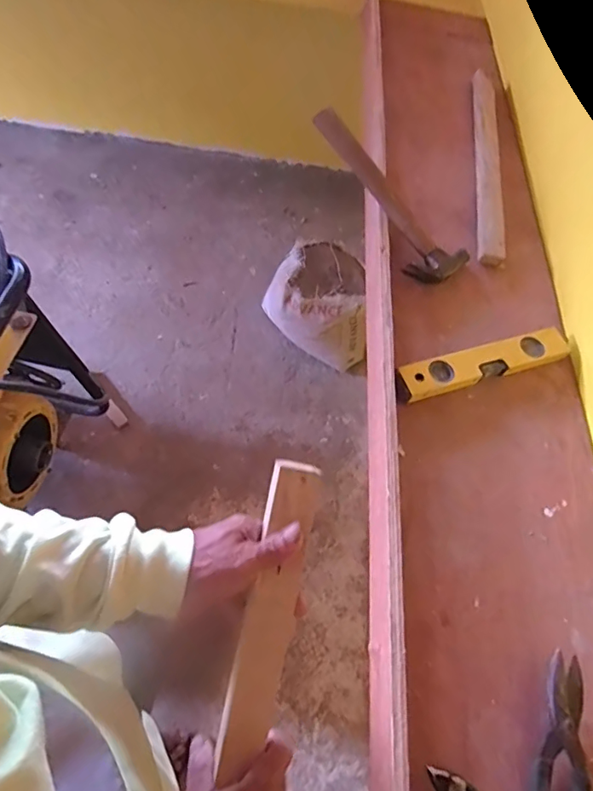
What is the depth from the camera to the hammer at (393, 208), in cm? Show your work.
Edge pixels: (313, 117), (457, 271)
Physical size across the view ≈ 34.9 cm
Size in pixels = √((457 - 313)² + (271 - 117)²) = 211 px
Focal length ≈ 500 px
Distance = focal length · physical size / size in pixels = 500 · 34.9 / 211 = 82.7 cm
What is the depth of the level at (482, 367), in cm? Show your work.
Edge pixels: (396, 387), (566, 339)
Physical size across the view ≈ 26.3 cm
Size in pixels = √((566 - 396)² + (387 - 339)²) = 177 px
Distance = focal length · physical size / size in pixels = 500 · 26.3 / 177 = 74.3 cm
